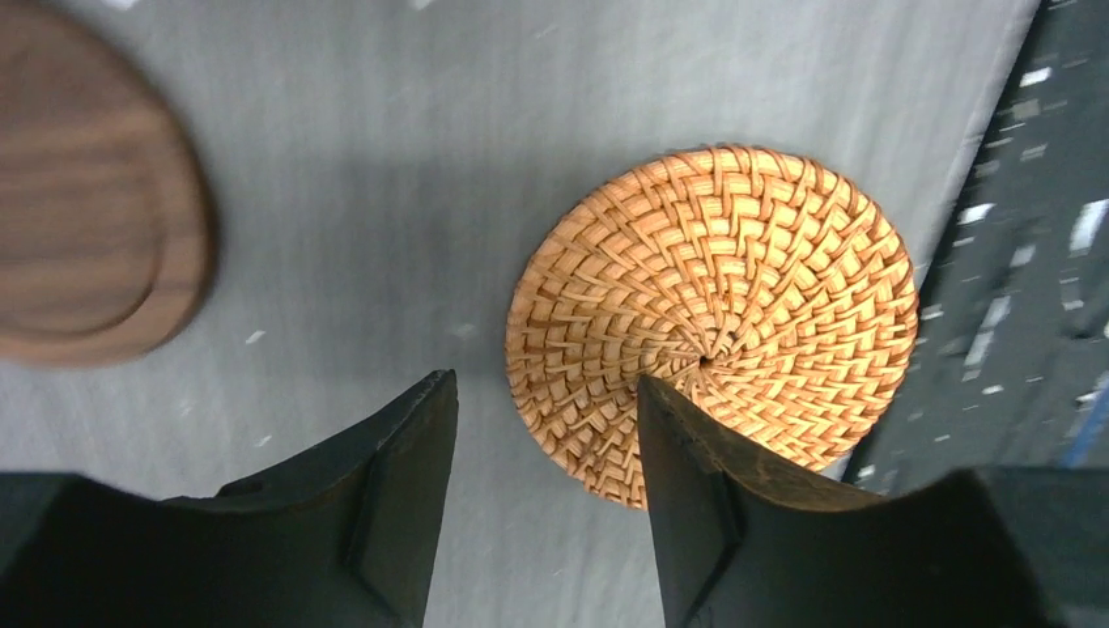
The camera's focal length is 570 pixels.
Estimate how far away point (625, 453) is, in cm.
15.9
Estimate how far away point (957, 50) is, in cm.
12.3
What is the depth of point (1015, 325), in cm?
15.1
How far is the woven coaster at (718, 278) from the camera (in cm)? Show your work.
Real size ≈ 10.4 cm
Edges: (508, 363), (912, 276)
Apparent size = √((912 - 508)² + (363 - 276)²) = 413 px
Distance from the camera = focal length × real size / apparent size = 570 × 10.4 / 413 = 14.4 cm
